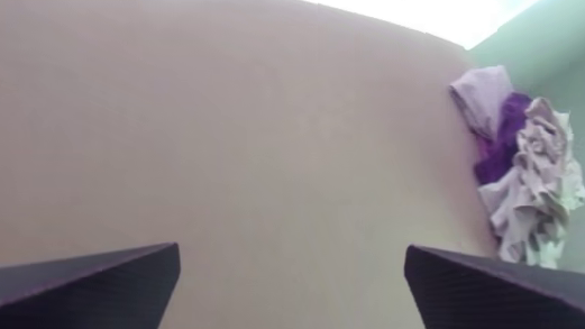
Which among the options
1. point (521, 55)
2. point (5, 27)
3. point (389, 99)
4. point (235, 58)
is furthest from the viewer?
point (521, 55)

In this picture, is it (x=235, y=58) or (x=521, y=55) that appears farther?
(x=521, y=55)

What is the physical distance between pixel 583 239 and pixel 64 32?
2.175 m

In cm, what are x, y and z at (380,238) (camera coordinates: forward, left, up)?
(44.0, -10.2, -8.7)

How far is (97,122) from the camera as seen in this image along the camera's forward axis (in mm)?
313

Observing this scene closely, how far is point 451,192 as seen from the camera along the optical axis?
56.5 cm

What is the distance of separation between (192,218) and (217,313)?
0.085 m

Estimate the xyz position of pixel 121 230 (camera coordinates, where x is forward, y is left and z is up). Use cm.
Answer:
(28.9, 13.8, -5.4)

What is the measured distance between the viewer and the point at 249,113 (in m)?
0.412

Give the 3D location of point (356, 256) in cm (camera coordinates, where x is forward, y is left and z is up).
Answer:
(41.0, -7.0, -10.0)

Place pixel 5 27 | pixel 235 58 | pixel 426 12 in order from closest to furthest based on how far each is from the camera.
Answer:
pixel 5 27, pixel 235 58, pixel 426 12

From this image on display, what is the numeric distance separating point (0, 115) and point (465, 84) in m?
0.734

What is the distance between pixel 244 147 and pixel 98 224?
0.543 feet

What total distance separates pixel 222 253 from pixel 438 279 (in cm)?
26.6

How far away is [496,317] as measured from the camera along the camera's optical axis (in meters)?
0.064

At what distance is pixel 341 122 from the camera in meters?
0.486

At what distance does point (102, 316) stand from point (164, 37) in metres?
0.382

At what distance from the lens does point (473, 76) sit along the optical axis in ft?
2.299

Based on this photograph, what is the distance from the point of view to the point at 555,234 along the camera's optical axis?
1.751 feet

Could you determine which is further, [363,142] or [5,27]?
[363,142]

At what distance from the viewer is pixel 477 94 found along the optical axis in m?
0.676

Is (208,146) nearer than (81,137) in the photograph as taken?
No

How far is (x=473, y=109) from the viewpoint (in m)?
0.670
